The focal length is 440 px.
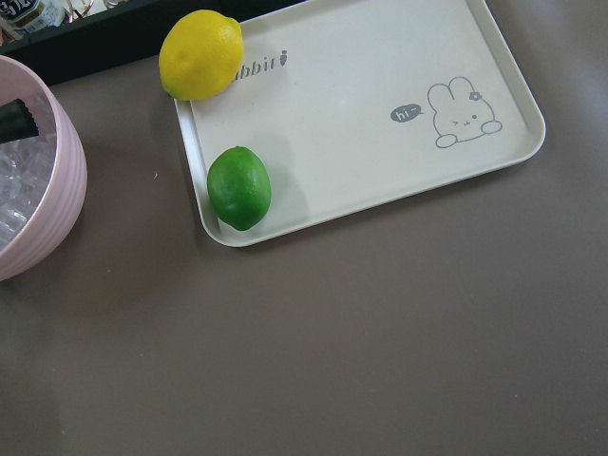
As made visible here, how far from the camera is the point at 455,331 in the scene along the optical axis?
1.155 ft

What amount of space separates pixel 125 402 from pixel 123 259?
0.401ft

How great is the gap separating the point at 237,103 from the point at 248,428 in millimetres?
291

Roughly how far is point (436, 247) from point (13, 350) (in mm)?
380

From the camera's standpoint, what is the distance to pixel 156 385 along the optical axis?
1.208ft

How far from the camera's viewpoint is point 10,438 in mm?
371

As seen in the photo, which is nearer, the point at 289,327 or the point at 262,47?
the point at 289,327

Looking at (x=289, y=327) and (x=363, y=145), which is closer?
(x=289, y=327)

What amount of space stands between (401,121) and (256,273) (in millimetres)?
189

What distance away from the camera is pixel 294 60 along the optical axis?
43.1cm

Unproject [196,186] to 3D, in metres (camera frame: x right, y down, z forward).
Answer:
(-0.097, -0.039, 0.396)

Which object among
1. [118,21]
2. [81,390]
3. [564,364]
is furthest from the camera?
[118,21]

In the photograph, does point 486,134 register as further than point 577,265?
Yes

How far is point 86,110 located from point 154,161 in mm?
98

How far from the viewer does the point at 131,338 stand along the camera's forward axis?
381 millimetres

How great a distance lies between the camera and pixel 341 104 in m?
0.41

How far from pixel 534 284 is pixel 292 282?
7.73 inches

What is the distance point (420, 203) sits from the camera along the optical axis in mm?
382

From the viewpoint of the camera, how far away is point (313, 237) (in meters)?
0.39

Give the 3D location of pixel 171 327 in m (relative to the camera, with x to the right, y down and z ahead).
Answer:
(-0.114, 0.083, 0.379)

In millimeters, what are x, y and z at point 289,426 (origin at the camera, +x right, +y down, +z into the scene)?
(-12, 154, 348)

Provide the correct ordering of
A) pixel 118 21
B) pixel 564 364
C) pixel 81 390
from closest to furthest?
pixel 564 364, pixel 81 390, pixel 118 21

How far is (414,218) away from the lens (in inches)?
14.92
